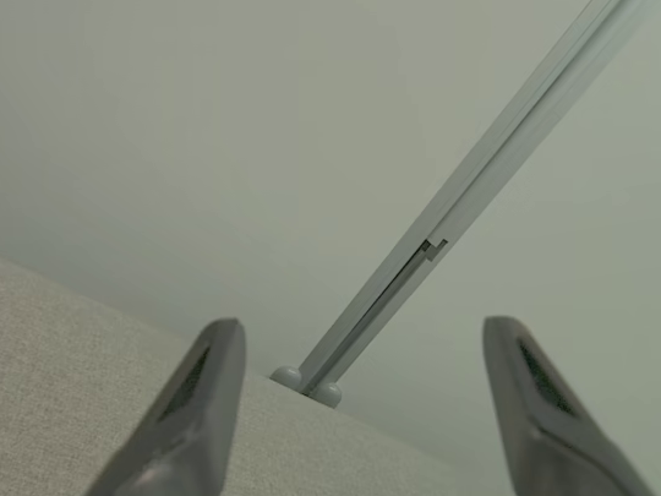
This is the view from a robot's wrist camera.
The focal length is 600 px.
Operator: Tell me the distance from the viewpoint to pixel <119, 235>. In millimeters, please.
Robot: around 708 millimeters
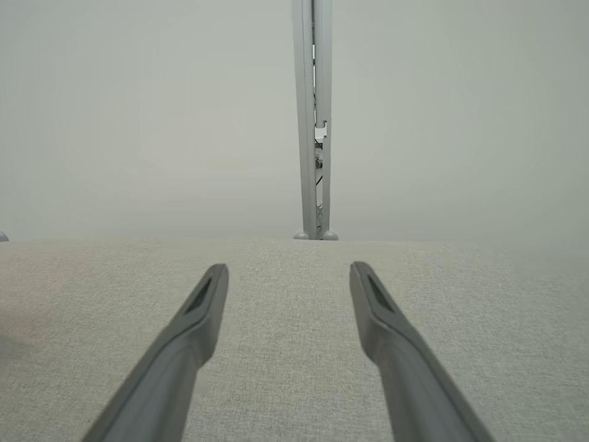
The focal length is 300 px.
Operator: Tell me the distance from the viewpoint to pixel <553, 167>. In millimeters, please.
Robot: around 630 millimeters
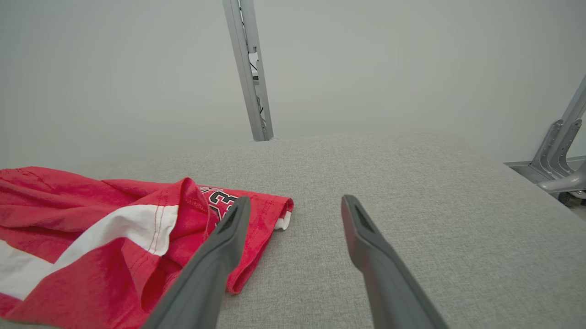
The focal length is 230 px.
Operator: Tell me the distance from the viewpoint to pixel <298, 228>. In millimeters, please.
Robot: around 232 millimeters
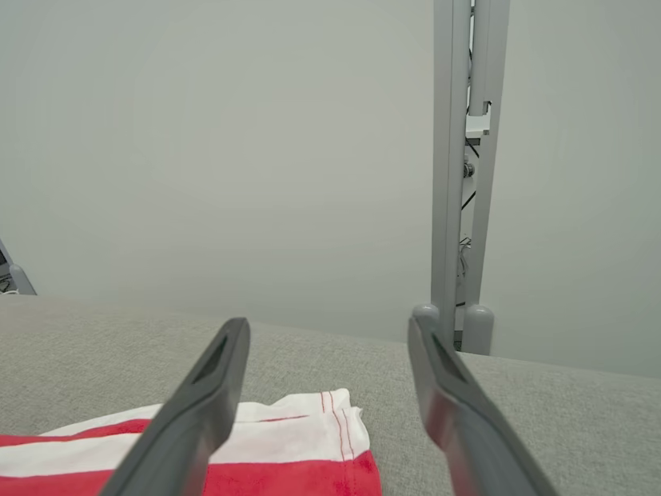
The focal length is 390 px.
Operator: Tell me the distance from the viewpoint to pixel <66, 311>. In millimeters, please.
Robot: around 417 millimeters
